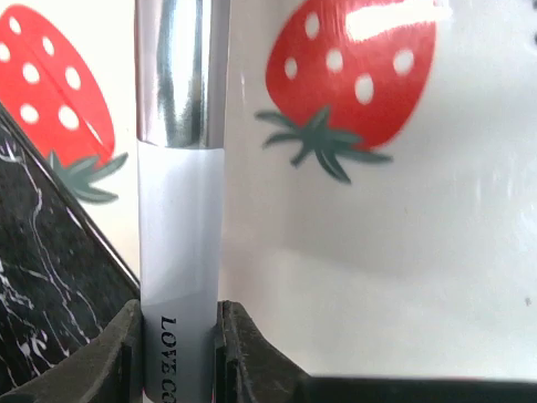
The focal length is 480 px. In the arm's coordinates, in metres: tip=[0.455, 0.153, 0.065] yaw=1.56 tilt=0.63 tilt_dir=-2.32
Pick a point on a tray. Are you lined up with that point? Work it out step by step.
Tray: pixel (426, 205)
Spot straight below the gripper: (239, 254)
Gap right in the picture ≈ 0.061 m
Gap up in the picture ≈ 0.032 m
Picture right, in the arm's axes = (cos(yaw), sin(yaw)) = (cos(1.56), sin(1.56)) = (0.011, 1.000)
Picture up, in the arm's axes = (-sin(yaw), cos(yaw)) = (-1.000, 0.011)
Move = gap right × picture right + gap up × picture up = 0.061 × (0.011, 1.000) + 0.032 × (-1.000, 0.011) = (-0.031, 0.061) m
Goal = tip + move = (0.455, 0.153) + (-0.031, 0.061) = (0.424, 0.214) m
Distance to move = √((-0.031)² + 0.061²) = 0.068 m
Lined up (within 0.02 m)? 0.068 ≥ 0.02, so no
